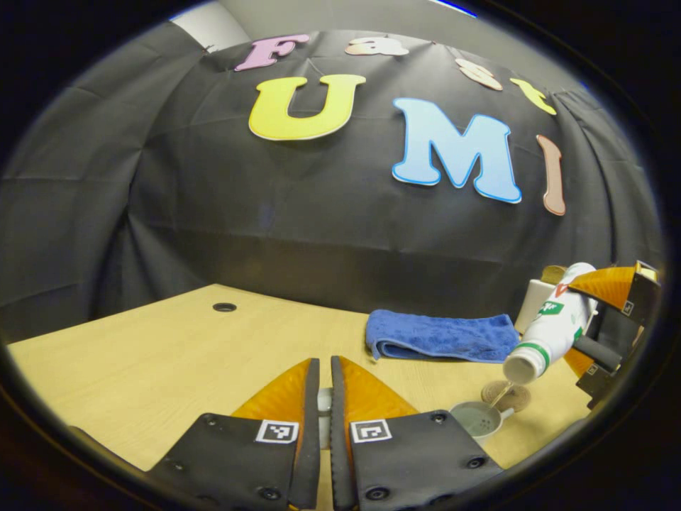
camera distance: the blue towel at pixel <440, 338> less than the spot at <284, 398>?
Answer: no
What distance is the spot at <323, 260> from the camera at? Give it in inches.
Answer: 24.8in from the camera.
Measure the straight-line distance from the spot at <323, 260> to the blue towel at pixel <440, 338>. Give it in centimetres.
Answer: 37.8cm or so.
